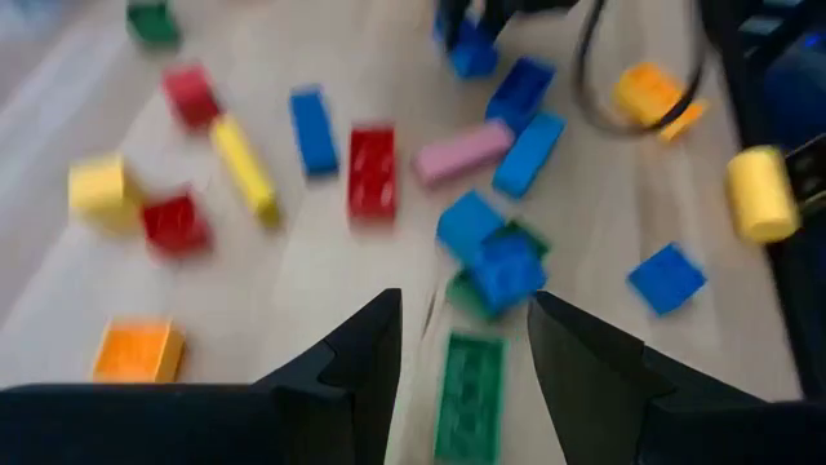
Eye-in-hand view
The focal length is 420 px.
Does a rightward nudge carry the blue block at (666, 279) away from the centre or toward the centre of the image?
away from the centre

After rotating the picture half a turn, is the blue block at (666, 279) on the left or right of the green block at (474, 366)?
left

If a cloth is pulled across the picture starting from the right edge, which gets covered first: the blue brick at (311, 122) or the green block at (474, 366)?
the green block

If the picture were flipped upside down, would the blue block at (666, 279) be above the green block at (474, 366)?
no

